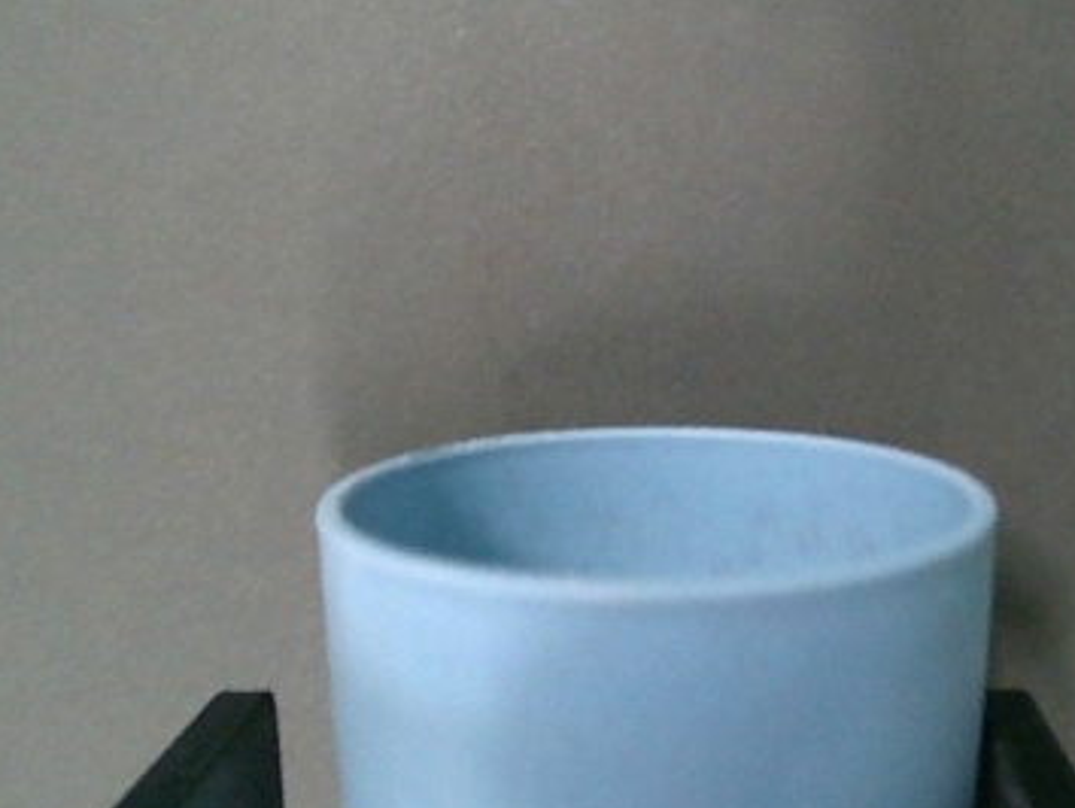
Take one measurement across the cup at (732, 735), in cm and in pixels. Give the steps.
Actual size ≈ 7.2 cm
Edge pixels: (338, 735), (976, 735)
Size in the image = 976 − 338 = 638 px
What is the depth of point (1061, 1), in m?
0.18
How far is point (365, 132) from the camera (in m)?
0.19
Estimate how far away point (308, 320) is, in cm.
19.0
